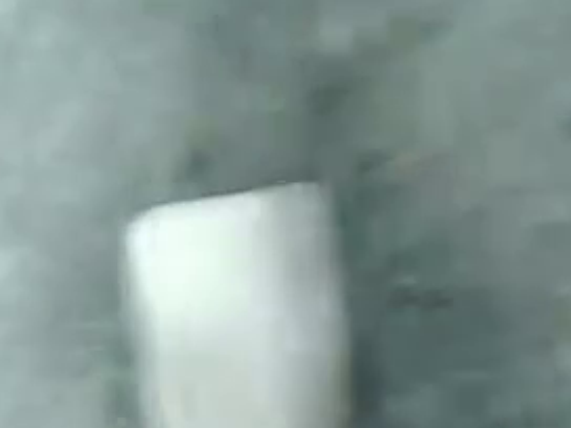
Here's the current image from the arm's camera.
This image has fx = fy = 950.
How far from pixel (240, 105) is pixel (87, 269)? Answer in metres.
~0.043m
How much farther into the scene does pixel (87, 269) lie than pixel (450, 332)? Answer in metres.
~0.031m
Depth to pixel (1, 164), please. Answer in metres.
~0.185m
Depth of pixel (240, 105) from the viewer? Answer in metres.
~0.162m
Estimate depth: pixel (181, 97). Answer in metres.
~0.167m
Range to pixel (198, 292)? Answer in metres.
~0.148m
How much is the distance from pixel (1, 164) to pixel (450, 332)? Answer in metres.
~0.092m
